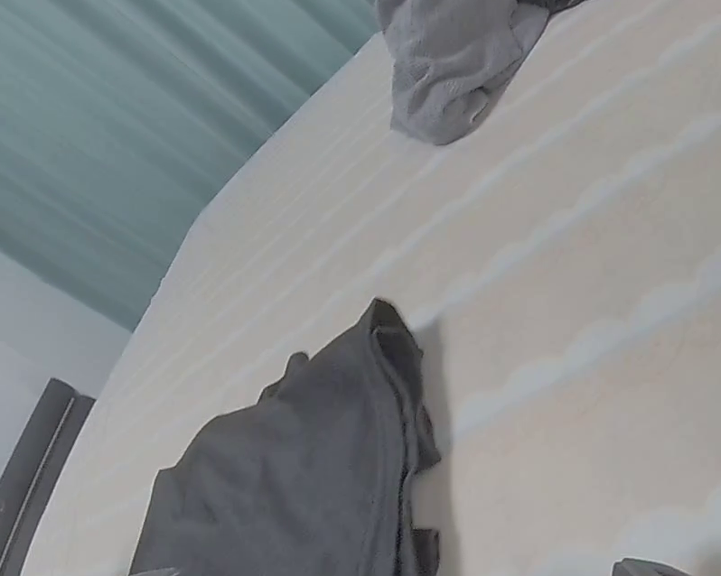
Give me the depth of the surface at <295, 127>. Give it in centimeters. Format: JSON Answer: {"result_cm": 118.0}
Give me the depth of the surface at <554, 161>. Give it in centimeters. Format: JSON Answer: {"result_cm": 25.0}
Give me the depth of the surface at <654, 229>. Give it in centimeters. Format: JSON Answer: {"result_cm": 17.1}
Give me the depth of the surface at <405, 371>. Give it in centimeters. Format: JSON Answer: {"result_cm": 22.0}
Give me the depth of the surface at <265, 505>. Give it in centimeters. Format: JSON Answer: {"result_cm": 23.6}
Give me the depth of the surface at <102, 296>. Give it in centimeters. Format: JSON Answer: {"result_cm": 245.6}
